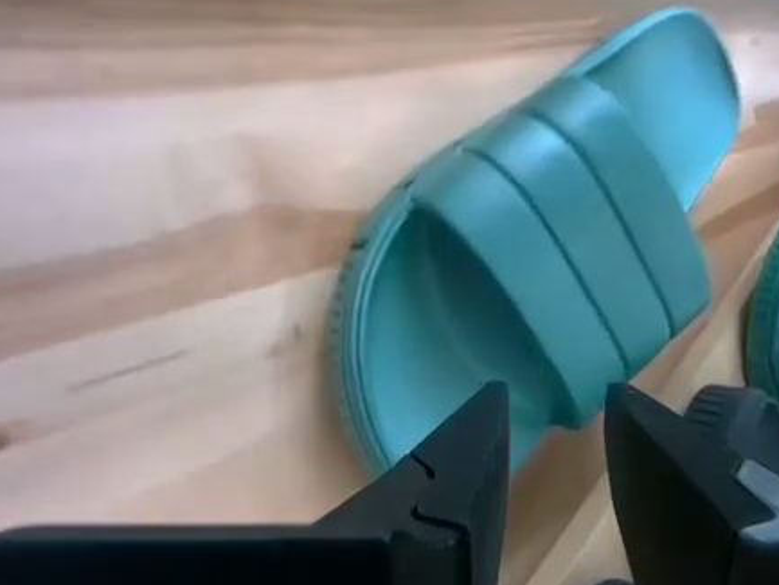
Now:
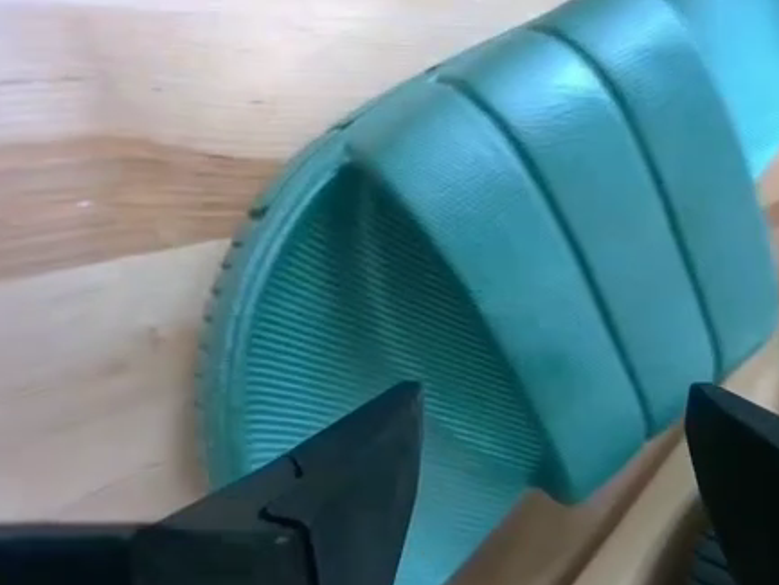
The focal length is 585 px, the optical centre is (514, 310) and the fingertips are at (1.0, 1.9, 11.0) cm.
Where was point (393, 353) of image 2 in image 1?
[454, 328]
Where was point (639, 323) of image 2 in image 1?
[613, 300]
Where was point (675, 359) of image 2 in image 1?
[641, 322]
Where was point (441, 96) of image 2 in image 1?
[467, 161]
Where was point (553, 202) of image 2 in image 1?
[547, 224]
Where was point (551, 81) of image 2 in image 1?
[536, 147]
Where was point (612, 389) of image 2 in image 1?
[599, 347]
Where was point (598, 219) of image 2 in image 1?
[577, 233]
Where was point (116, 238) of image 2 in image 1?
[274, 268]
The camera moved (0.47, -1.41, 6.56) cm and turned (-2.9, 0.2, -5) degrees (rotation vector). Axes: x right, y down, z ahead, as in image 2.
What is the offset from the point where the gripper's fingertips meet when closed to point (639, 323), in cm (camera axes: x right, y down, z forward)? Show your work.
Same point in image 1: (613, 300)
Lens distortion: small
Corrected for the turn = (613, 300) rotated by (2.9, -0.2, 5) degrees = (613, 279)
Disparity in y = 279 - 323 = -44 px
Pixels from centre = 279 - 310 = -31 px
Depth = (focal length * move down - pixels from centre * move ahead) / disparity = (585 * (-1.41) - (-31) * 6.56) / (-44) = (-824.85 - (-203.36)) / (-44) = -621.49 / (-44) = 14.1 cm
Right of the camera = (x - centre x) * depth / focal length = (639 - 514) * 14.1 / 585 = 3.0 cm
Down from the camera = (y - centre y) * depth / focal length = (323 - 310) * 14.1 / 585 = 0.3 cm
Offset = (right, down, depth) - fingertips = (3.0, 0.3, 14.1) - (1.0, 1.9, 11.0) = (2.0, -1.6, 3.1) cm
Between the fingers? no
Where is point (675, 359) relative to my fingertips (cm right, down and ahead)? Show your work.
Same point in image 1: (641, 322)
Lens distortion: small
Corrected for the turn = (641, 322) rotated by (2.9, -0.2, 5) degrees = (639, 303)
Disparity in y = 303 - 359 = -56 px
Pixels from centre = 303 - 310 = -7 px
Depth = (focal length * move down - pixels from centre * move ahead) / disparity = (585 * (-1.41) - (-7) * 6.56) / (-56) = (-824.85 - (-45.92)) / (-56) = -778.93 / (-56) = 13.9 cm
Right of the camera = (x - centre x) * depth / focal length = (675 - 514) * 13.9 / 585 = 3.8 cm
Down from the camera = (y - centre y) * depth / focal length = (359 - 310) * 13.9 / 585 = 1.2 cm
Offset = (right, down, depth) - fingertips = (3.8, 1.2, 13.9) - (1.0, 1.9, 11.0) = (2.8, -0.7, 2.9) cm
Between the fingers? no
